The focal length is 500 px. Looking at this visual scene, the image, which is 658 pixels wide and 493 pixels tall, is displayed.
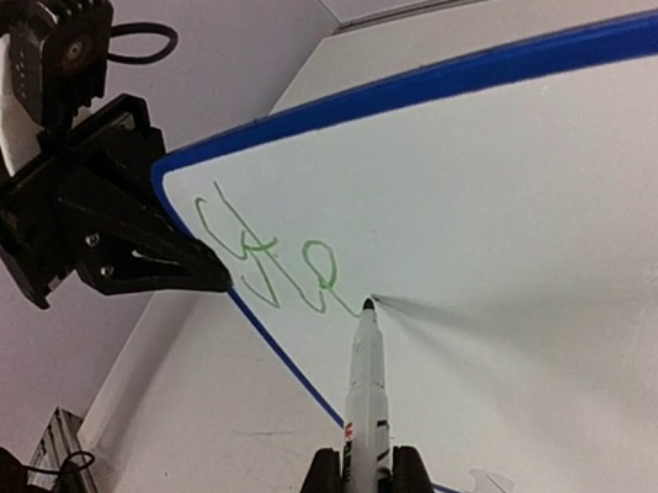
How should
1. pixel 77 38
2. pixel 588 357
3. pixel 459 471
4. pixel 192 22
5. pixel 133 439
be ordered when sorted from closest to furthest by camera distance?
1. pixel 588 357
2. pixel 77 38
3. pixel 459 471
4. pixel 133 439
5. pixel 192 22

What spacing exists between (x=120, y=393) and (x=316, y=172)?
0.576 metres

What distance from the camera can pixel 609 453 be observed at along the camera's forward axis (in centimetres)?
13.2

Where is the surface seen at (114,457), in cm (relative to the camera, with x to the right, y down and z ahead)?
(-25.5, 24.9, 52.2)

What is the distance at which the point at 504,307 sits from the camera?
11.4 centimetres

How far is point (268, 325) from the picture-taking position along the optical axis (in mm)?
209

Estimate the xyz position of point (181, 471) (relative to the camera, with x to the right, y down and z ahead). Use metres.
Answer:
(-0.141, 0.212, 0.428)

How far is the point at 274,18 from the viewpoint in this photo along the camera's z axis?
729 mm

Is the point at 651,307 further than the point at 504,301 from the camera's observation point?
No

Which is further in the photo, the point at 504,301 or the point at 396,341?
the point at 396,341

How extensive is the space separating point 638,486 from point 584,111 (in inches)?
5.50

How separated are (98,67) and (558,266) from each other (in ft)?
0.581

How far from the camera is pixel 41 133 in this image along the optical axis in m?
0.199

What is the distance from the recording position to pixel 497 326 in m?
0.120

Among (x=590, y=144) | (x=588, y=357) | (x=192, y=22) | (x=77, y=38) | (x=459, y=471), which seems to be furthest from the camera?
(x=192, y=22)

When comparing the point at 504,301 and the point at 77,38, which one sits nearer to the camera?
the point at 504,301

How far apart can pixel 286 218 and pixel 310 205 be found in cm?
1.4

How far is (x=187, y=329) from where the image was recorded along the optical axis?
553 millimetres

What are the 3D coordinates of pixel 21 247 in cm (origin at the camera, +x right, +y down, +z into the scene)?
(-13.5, 0.3, 19.3)

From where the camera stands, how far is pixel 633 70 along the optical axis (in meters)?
0.060

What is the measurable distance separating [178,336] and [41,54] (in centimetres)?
45.6

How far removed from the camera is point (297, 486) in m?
0.333

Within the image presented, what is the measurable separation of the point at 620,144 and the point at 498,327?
2.49 inches
